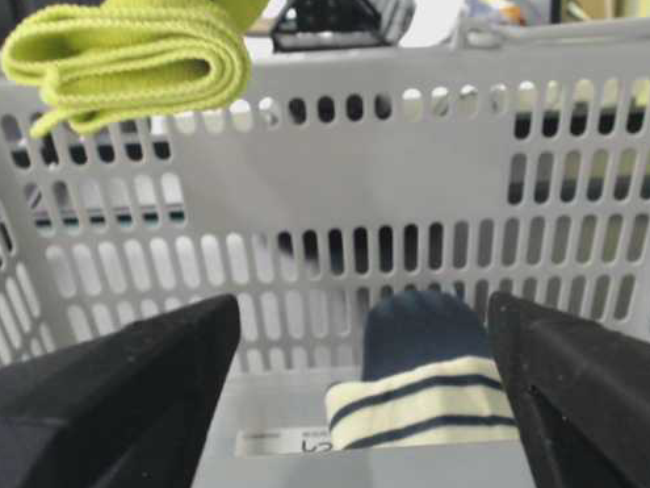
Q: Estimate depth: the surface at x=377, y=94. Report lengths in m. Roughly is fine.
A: Its depth is about 0.40 m.
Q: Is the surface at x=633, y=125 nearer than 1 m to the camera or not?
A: yes
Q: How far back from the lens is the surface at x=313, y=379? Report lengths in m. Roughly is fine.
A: Its depth is about 0.49 m.
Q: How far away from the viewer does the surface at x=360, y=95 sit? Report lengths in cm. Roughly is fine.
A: It's about 40 cm away.
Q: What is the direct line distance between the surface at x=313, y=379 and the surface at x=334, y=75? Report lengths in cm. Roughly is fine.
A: 18 cm or so.
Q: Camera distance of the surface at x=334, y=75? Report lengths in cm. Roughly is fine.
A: 40 cm, roughly.
